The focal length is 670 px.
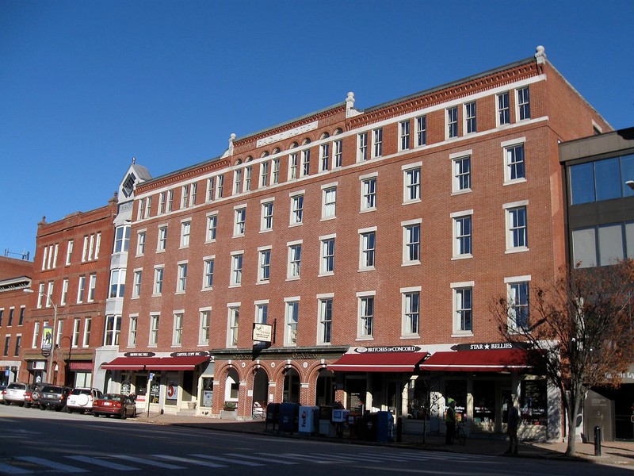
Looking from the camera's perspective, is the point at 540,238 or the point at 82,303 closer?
the point at 540,238

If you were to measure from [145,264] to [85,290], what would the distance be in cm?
811

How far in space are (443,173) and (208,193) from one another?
19.8m

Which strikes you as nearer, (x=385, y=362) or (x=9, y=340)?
(x=385, y=362)

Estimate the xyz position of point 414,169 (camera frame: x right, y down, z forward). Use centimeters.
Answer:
(527, -369, 3588)

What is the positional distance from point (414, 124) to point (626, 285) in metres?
15.5

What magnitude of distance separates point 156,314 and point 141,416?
29.3 ft

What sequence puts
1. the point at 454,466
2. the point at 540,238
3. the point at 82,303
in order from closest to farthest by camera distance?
the point at 454,466
the point at 540,238
the point at 82,303

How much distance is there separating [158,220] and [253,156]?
1065 centimetres

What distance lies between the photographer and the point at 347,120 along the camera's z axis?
39.8 metres

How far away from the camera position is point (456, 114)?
3491cm

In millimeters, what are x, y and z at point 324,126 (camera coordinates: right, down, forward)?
(466, -6896, 41281)

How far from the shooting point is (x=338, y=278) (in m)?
37.7

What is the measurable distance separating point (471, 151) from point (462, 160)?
2.51ft

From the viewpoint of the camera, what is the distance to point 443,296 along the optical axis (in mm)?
32750

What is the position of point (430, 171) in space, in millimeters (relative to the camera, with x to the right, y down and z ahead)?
(5972, -3475, 35000)

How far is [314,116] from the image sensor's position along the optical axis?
4188cm

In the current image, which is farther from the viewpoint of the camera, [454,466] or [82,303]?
[82,303]

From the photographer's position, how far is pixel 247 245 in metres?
43.6

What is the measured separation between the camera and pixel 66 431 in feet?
74.1

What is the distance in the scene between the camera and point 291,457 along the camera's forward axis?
1759 centimetres

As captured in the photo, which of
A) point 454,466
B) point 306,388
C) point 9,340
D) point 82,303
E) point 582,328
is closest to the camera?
point 454,466

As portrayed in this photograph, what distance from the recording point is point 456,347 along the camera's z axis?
3145cm
